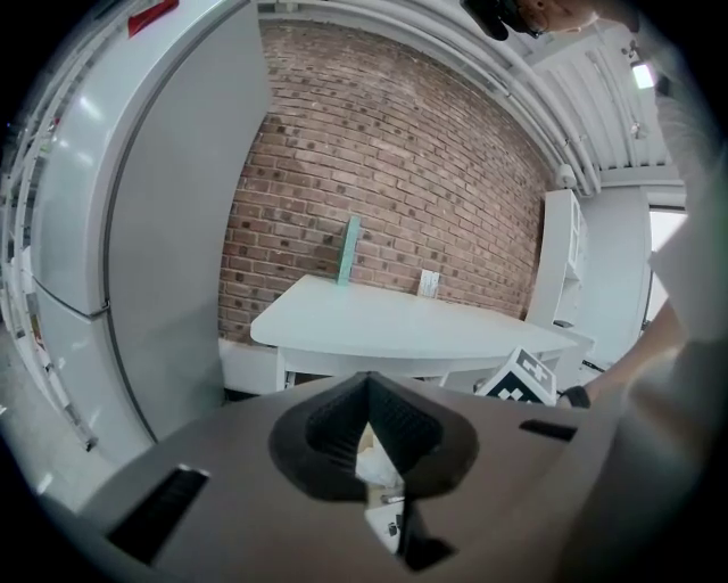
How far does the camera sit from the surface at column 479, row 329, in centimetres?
40.0 centimetres
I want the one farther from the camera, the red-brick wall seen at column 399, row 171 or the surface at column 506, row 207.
the surface at column 506, row 207
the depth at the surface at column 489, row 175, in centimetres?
85.8 centimetres
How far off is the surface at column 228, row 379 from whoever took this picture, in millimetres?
688 millimetres
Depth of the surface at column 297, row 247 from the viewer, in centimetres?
68.4 centimetres
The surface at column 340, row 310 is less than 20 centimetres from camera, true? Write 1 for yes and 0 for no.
0
